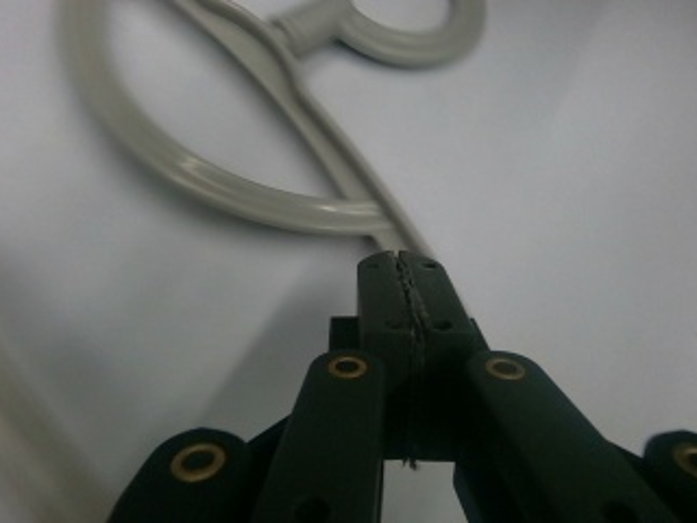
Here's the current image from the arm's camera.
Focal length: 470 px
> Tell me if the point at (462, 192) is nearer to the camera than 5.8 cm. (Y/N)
N
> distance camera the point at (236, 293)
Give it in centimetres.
12.0 cm
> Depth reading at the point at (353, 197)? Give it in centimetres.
12.0 cm
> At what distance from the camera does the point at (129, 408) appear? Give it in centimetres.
10.7 cm
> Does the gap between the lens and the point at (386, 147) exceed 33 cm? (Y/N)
N
